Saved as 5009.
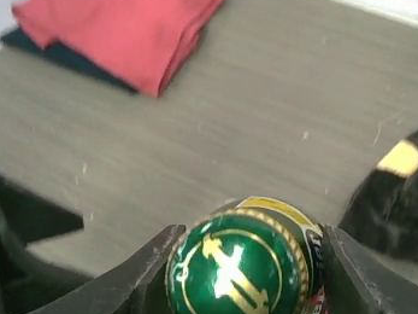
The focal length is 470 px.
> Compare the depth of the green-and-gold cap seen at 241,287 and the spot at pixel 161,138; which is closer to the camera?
The green-and-gold cap seen at 241,287.
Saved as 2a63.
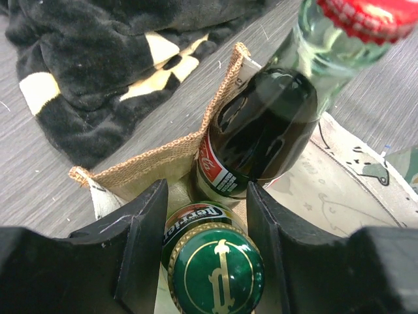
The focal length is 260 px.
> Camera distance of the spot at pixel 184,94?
12.6 inches.
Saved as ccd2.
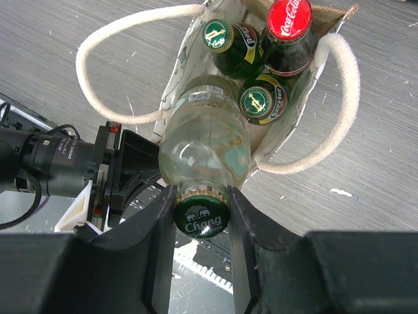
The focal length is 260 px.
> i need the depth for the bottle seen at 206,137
6.2 inches.
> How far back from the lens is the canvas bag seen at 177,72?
11.9 inches.
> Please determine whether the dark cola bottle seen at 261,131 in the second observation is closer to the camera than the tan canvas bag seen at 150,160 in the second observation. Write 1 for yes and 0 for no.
1
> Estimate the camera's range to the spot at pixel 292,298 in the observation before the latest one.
2.8 inches.
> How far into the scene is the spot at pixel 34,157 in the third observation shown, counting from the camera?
8.6 inches.
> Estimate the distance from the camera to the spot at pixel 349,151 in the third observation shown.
15.4 inches.
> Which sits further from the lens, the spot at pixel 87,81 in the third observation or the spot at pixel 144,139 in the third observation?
The spot at pixel 144,139 in the third observation.
